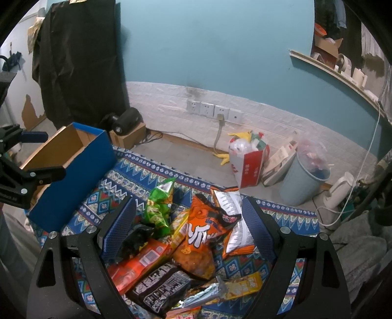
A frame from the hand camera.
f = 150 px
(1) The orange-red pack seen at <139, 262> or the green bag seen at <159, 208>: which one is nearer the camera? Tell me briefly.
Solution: The orange-red pack is nearer the lens.
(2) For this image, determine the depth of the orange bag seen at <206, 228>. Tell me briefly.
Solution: 227 millimeters from the camera.
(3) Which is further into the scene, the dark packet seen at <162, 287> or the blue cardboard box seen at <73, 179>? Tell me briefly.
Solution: My answer is the blue cardboard box.
